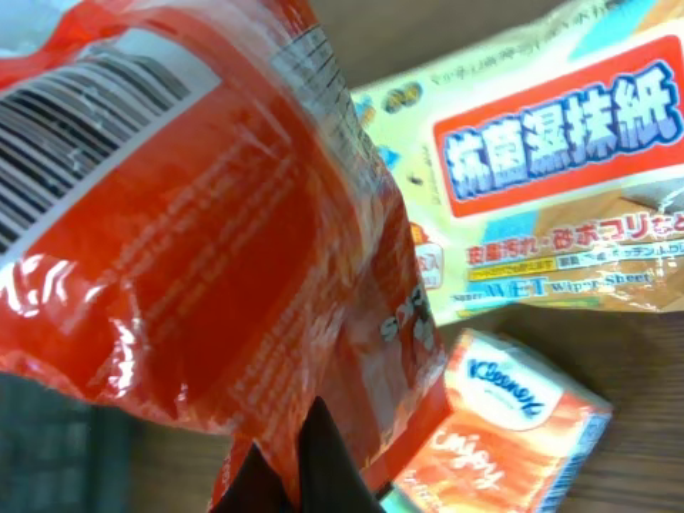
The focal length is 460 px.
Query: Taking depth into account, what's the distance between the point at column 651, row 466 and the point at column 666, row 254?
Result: It comes to 7.4 cm.
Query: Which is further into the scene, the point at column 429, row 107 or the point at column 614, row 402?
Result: The point at column 429, row 107, I'd say.
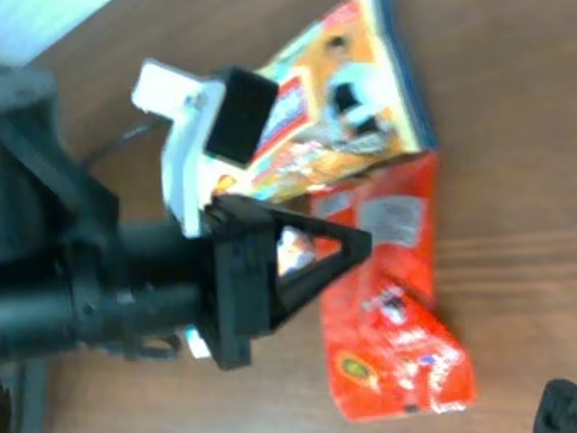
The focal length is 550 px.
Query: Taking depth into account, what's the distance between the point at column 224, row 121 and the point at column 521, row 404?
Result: It comes to 23.4 cm.
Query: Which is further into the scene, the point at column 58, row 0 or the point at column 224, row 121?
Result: The point at column 58, row 0, I'd say.
